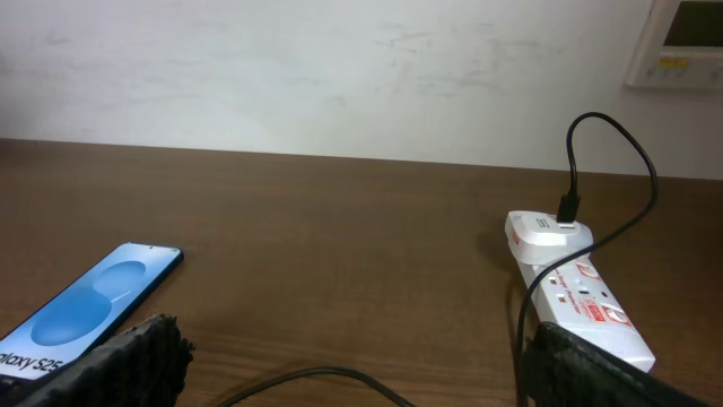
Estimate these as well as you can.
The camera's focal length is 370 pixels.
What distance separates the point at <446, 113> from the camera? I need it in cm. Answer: 58.1
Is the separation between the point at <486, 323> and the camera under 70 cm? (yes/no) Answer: yes
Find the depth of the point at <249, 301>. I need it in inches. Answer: 13.2
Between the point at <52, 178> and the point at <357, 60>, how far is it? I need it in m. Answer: 0.489
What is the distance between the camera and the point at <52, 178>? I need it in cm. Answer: 54.1
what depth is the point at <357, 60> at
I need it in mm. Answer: 554
